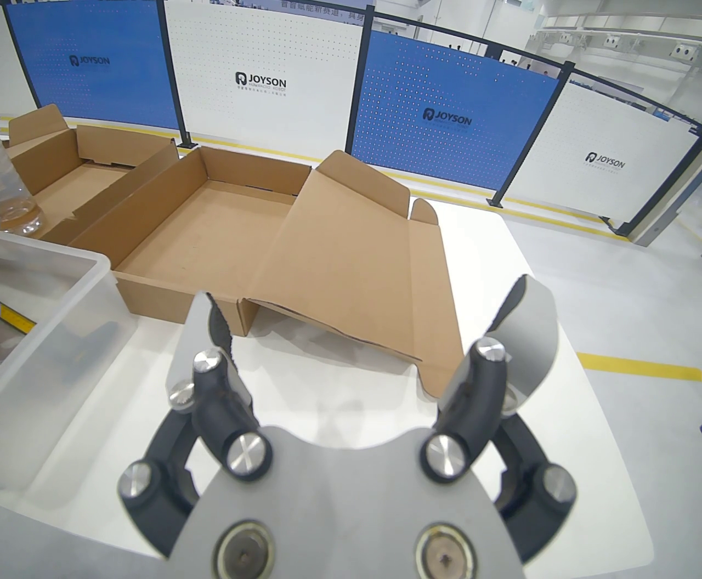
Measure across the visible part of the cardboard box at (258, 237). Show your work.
Real size ≈ 48.2 cm
Edge pixels: (124, 200), (451, 291)
Size in pixels = √((451 − 124)² + (291 − 200)²) = 339 px
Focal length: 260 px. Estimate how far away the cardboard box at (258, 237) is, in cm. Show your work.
Depth = focal length × real size ÷ size in pixels = 260 × 48.2 ÷ 339 = 37.0 cm
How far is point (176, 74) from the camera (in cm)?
201.3
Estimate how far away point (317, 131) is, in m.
2.277
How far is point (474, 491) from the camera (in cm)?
5.2
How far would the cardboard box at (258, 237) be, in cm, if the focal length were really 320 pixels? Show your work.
Depth = focal length × real size ÷ size in pixels = 320 × 48.2 ÷ 339 = 45.5 cm
